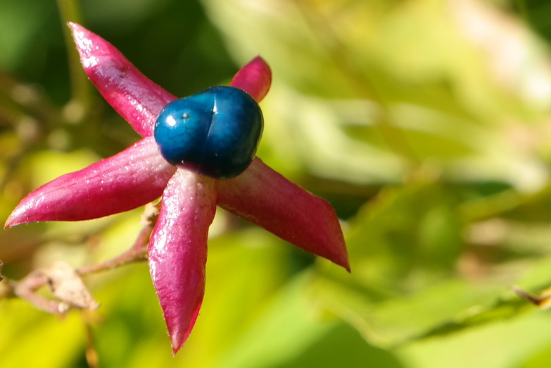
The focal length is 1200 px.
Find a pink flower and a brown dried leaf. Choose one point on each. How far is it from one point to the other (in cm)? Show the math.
Pink flower: at (177, 189), depth ~ 8.0 cm
Brown dried leaf: at (70, 287), depth ~ 9.1 cm
Offset across the image ~ 1.1 cm
Depth offset = 9.1 - 8.0 = 1.1 cm
Straight-line distance = sqrt(offset across the image**2 + depth offset**2) = sqrt(1.1**2 + 1.1**2) = 1.6 cm
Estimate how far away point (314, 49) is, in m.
0.15
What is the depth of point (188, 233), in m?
0.08
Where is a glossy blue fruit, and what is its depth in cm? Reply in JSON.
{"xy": [211, 132], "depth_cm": 7.8}
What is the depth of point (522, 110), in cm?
14.7
